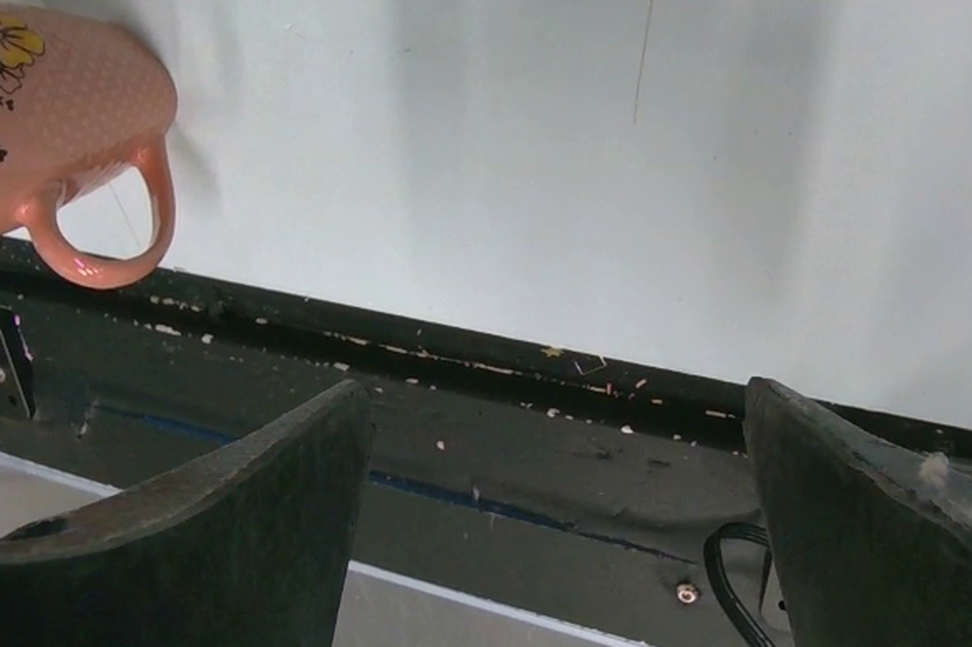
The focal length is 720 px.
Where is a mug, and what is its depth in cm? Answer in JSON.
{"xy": [14, 98], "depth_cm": 22.5}
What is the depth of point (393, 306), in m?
0.310
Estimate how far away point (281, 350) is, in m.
0.342
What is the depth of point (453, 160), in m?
0.273
